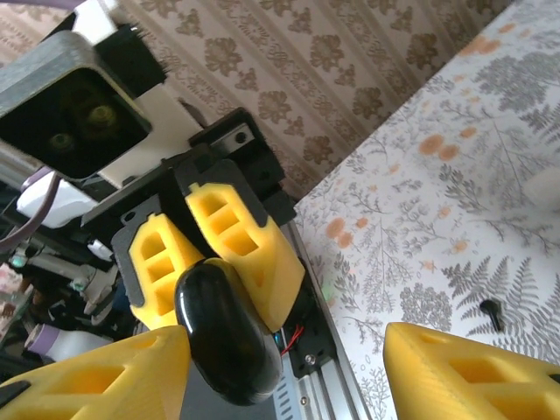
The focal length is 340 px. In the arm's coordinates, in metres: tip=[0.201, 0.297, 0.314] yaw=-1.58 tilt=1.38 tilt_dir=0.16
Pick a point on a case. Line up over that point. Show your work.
Case: at (223, 332)
Where the gripper would land: below the image
Offset right in the image ≈ -0.012 m
Offset up in the image ≈ 0.002 m
Image right, in the arm's axes = (cos(yaw), sin(yaw)) = (cos(-1.58), sin(-1.58)) = (-0.009, -1.000)
Image up, in the arm's axes = (-sin(yaw), cos(yaw)) = (1.000, -0.009)
Move = offset right * image right + offset up * image up = -0.012 * (-0.009, -1.000) + 0.002 * (1.000, -0.009) = (0.002, 0.012) m
Goal = tip + move = (0.201, 0.297) + (0.002, 0.012) = (0.203, 0.309) m
Distance to move = sqrt(0.002^2 + 0.012^2) = 0.012 m
Lined up to begin with (within 0.02 m)? 0.012 < 0.02, so yes
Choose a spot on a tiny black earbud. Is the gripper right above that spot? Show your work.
Tiny black earbud: at (492, 308)
Where the gripper would land: below the image
Offset right in the image ≈ 0.016 m
Offset up in the image ≈ 0.143 m
Image right, in the arm's axes = (cos(yaw), sin(yaw)) = (cos(-1.58), sin(-1.58)) = (-0.009, -1.000)
Image up, in the arm's axes = (-sin(yaw), cos(yaw)) = (1.000, -0.009)
Move = offset right * image right + offset up * image up = 0.016 * (-0.009, -1.000) + 0.143 * (1.000, -0.009) = (0.143, -0.017) m
Goal = tip + move = (0.201, 0.297) + (0.143, -0.017) = (0.344, 0.280) m
Distance to move = sqrt(0.143^2 + (-0.017)^2) = 0.144 m
Lined up (within 0.02 m)? 0.144 >= 0.02, so no
